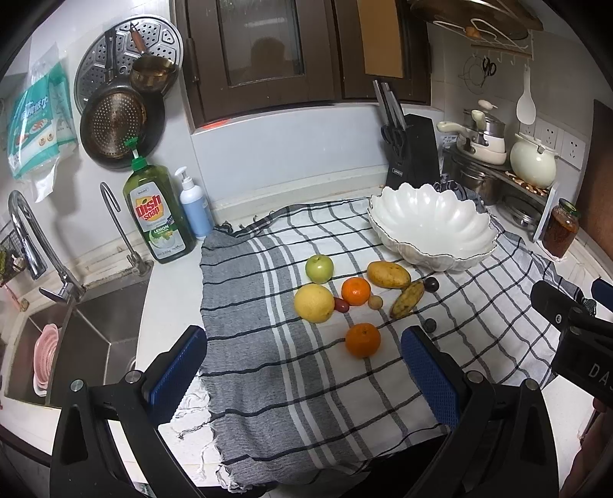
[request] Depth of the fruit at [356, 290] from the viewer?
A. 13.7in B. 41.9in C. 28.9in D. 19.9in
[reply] A
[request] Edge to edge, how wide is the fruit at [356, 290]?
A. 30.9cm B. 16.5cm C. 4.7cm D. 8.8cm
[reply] C
